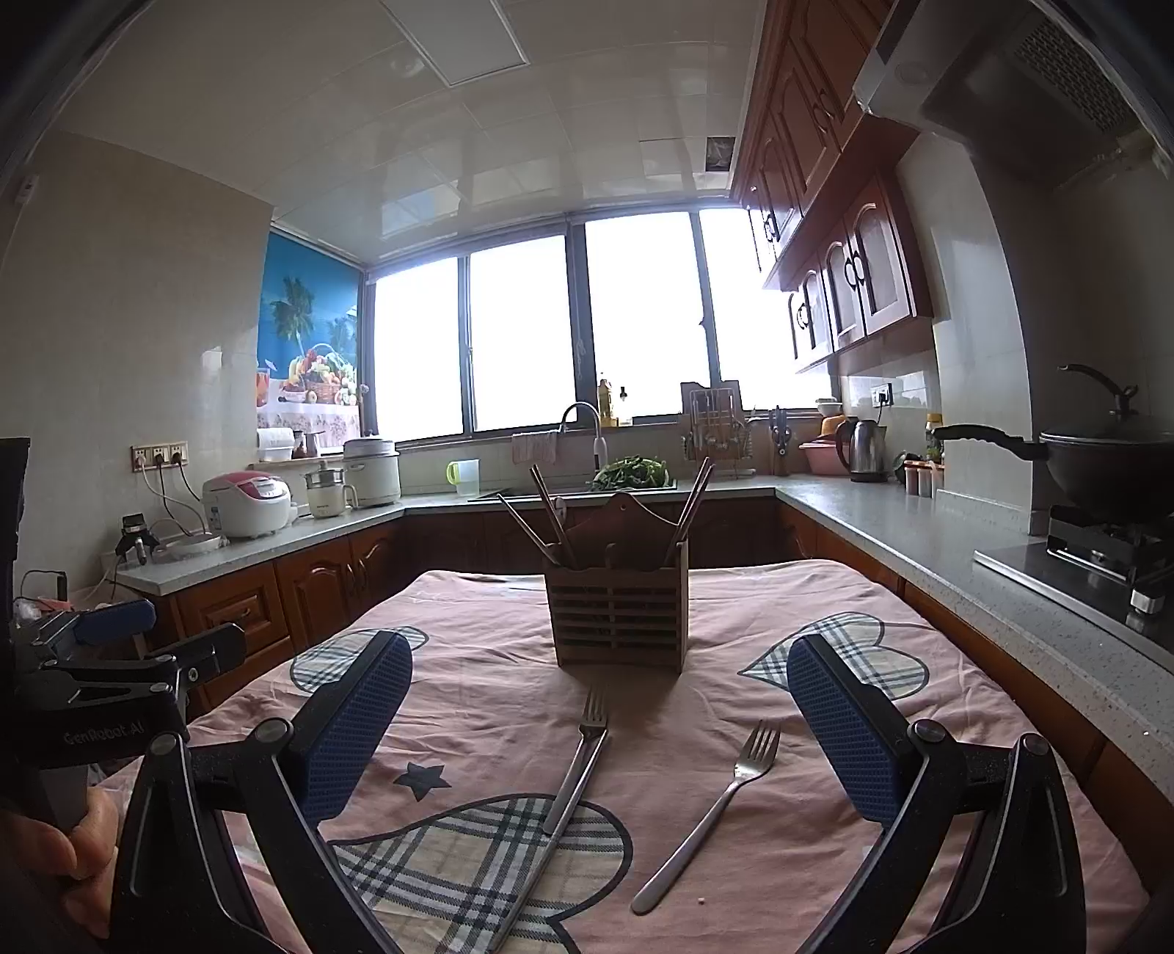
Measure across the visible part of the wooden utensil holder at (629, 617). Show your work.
True span ≈ 14.7 cm
Opposite edges: (549, 606), (687, 606)
Apparent span = 687 − 549 = 138 px
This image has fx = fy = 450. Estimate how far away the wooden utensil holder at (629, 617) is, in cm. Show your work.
Distance from the camera = focal length × true span / apparent span = 450 × 14.7 / 138 = 47.9 cm
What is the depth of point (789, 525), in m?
1.26
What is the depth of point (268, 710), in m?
0.34
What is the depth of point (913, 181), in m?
0.67
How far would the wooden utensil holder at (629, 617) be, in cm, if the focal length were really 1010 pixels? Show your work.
Distance from the camera = focal length × true span / apparent span = 1010 × 14.7 / 138 = 107.6 cm
